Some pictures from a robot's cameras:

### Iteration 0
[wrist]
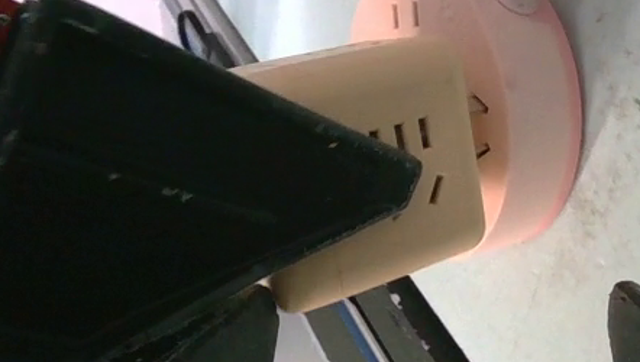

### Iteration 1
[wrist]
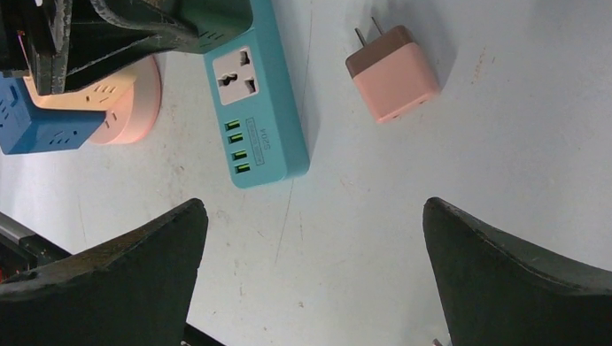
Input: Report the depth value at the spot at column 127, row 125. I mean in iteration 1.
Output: Approx. 32.9 centimeters

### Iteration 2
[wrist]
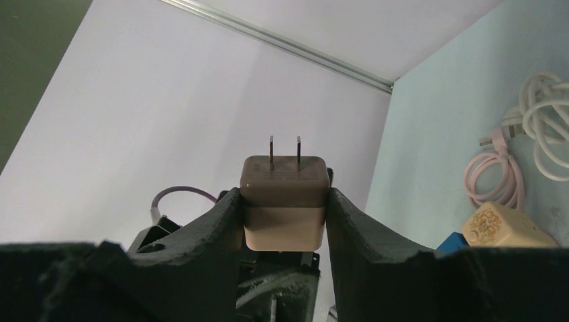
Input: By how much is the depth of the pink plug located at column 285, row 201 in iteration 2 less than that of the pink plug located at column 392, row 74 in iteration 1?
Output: 8.3 centimeters

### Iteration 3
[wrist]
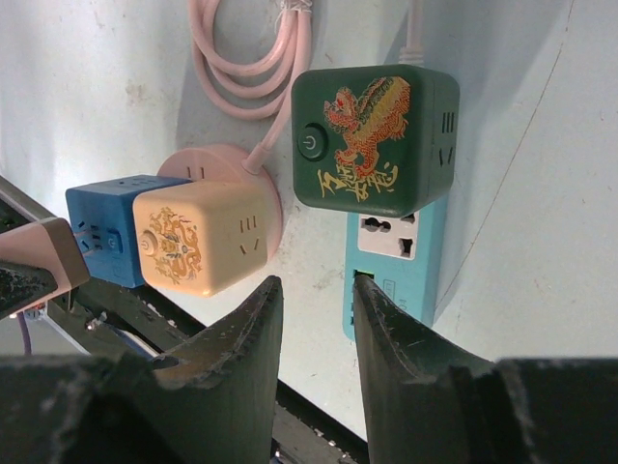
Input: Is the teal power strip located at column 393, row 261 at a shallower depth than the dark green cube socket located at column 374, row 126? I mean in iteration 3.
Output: No
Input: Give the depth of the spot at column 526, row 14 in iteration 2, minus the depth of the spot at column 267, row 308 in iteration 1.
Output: 18.9 centimeters
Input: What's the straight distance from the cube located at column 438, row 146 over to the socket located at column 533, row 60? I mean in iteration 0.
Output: Approx. 3.9 centimeters
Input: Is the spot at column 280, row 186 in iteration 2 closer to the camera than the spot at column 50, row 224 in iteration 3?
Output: Yes
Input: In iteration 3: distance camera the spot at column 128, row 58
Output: Approx. 33.1 centimeters
